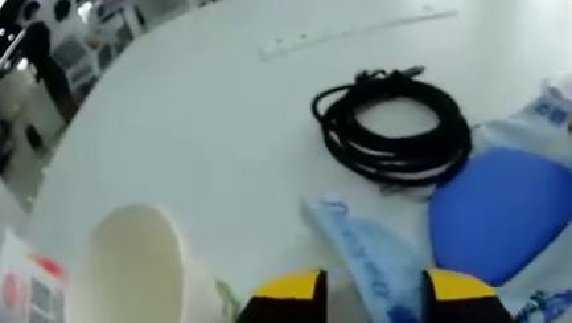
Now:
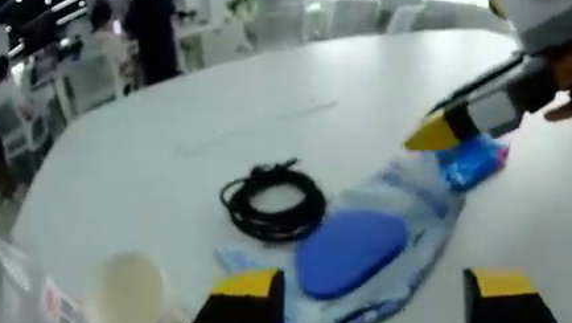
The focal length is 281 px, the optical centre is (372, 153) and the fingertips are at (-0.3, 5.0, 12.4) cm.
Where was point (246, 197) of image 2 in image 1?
[350, 110]
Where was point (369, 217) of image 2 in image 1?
[530, 160]
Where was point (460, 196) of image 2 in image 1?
out of view
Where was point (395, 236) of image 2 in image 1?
[568, 193]
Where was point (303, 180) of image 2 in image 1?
[434, 96]
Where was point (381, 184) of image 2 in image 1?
[538, 117]
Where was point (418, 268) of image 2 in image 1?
out of view
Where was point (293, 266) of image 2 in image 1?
[428, 226]
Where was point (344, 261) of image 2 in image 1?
[504, 227]
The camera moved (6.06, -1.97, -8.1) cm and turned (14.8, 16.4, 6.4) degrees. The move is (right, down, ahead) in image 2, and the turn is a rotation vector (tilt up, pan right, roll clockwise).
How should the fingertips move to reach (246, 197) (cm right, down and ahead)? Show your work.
In image 1: (350, 110)
Lens distortion: too large to triangulate
Depth by eye ≈ 27.6 cm
Right of the camera ≈ -13.4 cm
Down from the camera ≈ 4.7 cm
Offset = (right, down, depth) - fingertips = (-13.4, 4.7, 27.6) - (-0.3, 5.0, 12.4) = (-13.1, -0.3, 15.2) cm
Between the fingers? no
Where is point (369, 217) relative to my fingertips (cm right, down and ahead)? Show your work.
In image 1: (530, 160)
Lens distortion: too large to triangulate
Depth by eye ≈ 26.3 cm
Right of the camera = (x - centre x) · depth / focal length = (369 - 372) · 26.3 / 281 = -0.3 cm
Down from the camera = (y - centre y) · depth / focal length = (217 - 153) · 26.3 / 281 = 6.0 cm
Offset = (right, down, depth) - fingertips = (-0.3, 6.0, 26.3) - (-0.3, 5.0, 12.4) = (0.0, 1.0, 13.9) cm
Between the fingers? no
